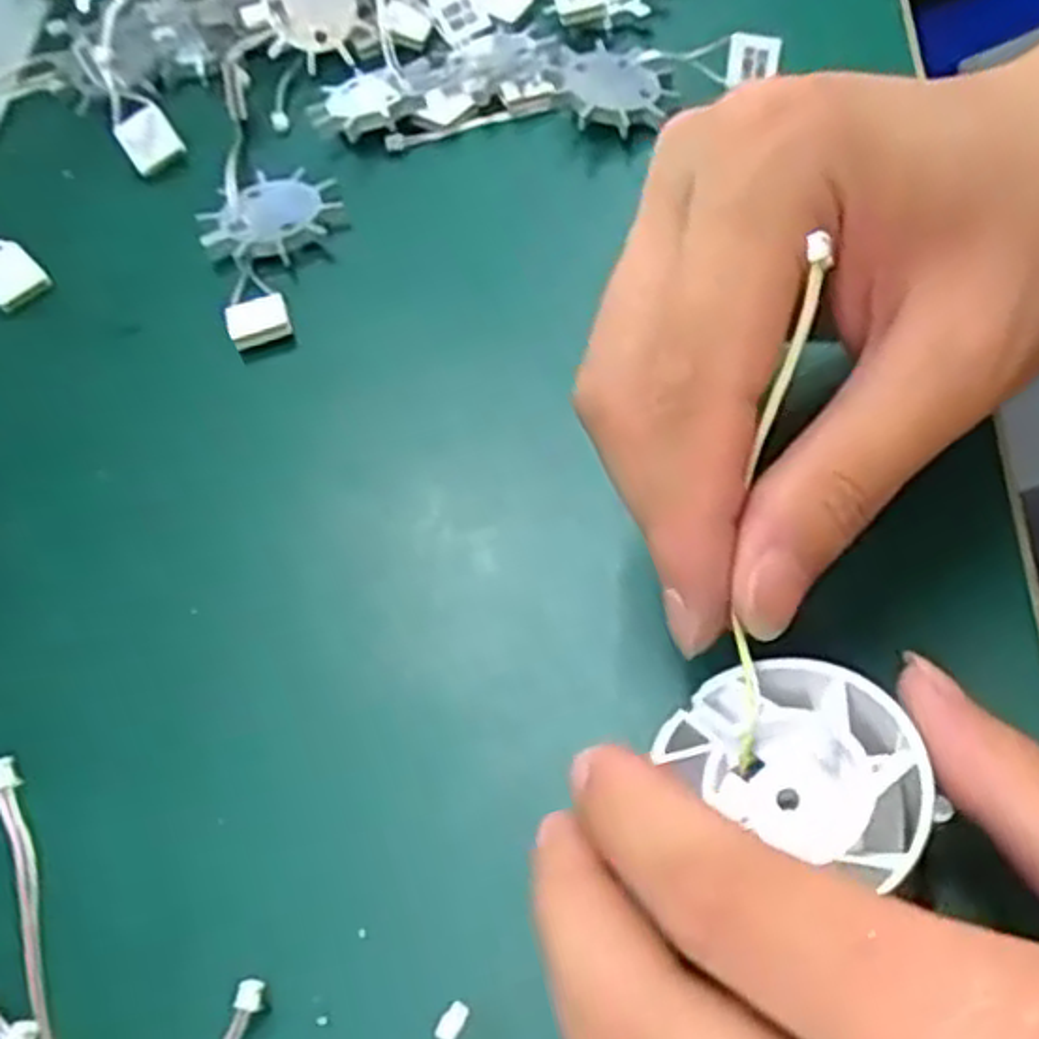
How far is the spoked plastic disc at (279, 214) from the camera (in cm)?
33.1
